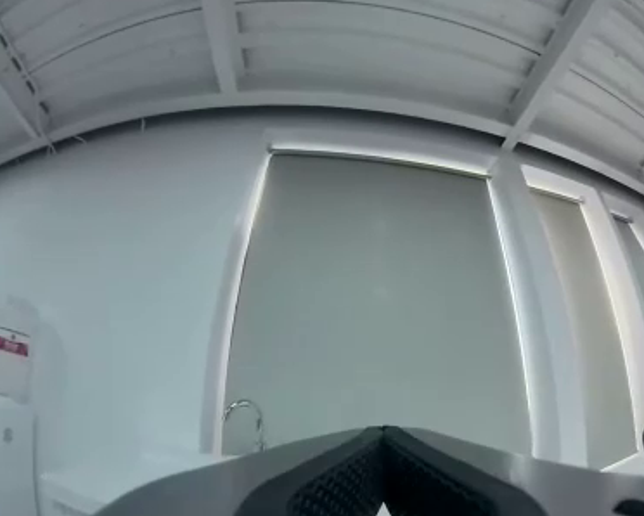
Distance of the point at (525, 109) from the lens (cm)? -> approximately 132 cm
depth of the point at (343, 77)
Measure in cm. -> approximately 157 cm
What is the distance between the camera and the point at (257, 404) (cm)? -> approximately 104 cm
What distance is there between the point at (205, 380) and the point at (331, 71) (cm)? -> approximately 182 cm
